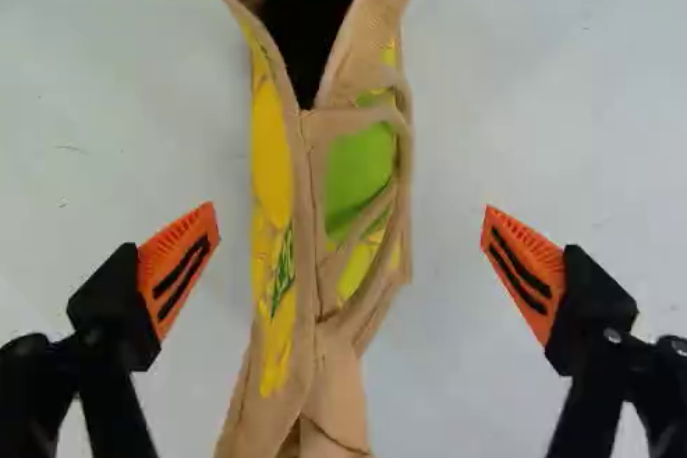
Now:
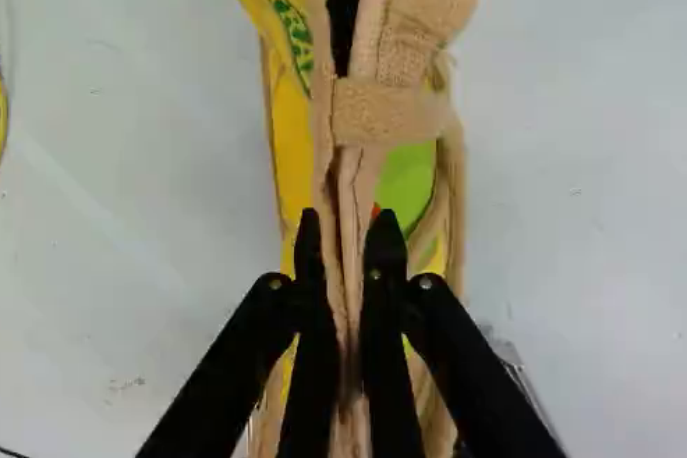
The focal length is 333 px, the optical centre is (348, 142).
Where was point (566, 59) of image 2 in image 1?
[637, 141]
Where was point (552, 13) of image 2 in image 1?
[612, 88]
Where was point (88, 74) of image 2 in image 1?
[56, 186]
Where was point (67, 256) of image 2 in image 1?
hidden
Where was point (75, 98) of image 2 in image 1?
[41, 214]
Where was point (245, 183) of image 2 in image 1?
[240, 313]
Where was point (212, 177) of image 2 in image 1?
[199, 307]
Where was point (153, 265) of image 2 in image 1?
hidden
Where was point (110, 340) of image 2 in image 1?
out of view
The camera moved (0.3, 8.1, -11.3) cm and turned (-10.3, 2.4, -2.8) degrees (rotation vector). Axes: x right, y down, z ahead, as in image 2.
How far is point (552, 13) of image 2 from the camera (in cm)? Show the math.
In image 1: (612, 88)
Lens distortion: small
With the camera's turn undone = (612, 88) rotated by (10.3, -2.4, 2.8) degrees = (604, 40)
Shift in x = 604 - 552 = 52 px
Pixels from centre = 604 - 348 = 256 px
Depth = (focal length * move right - pixels from centre * move ahead) / shift = (333 * 0.3 - 256 * (-11.3)) / 52 = (99.9 - (-2892.8)) / 52 = 2992.7 / 52 = 57.6 cm
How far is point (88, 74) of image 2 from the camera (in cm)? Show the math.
In image 1: (56, 186)
Lens distortion: small
With the camera's turn undone = (56, 186) rotated by (10.3, -2.4, 2.8) degrees = (31, 111)
Shift in x = 31 - 88 = -57 px
Pixels from centre = 31 - 348 = -317 px
Depth = (focal length * move right - pixels from centre * move ahead) / shift = (333 * 0.3 - (-317) * (-11.3)) / (-57) = (99.9 - 3582.1) / (-57) = -3482.2 / (-57) = 61.1 cm
